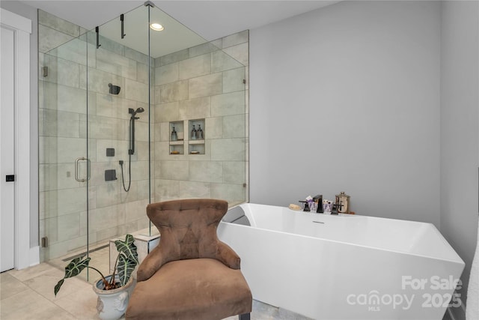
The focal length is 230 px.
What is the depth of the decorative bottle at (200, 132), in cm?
262.1
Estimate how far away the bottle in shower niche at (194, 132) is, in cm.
259.0
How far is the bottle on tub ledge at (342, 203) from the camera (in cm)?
236.7
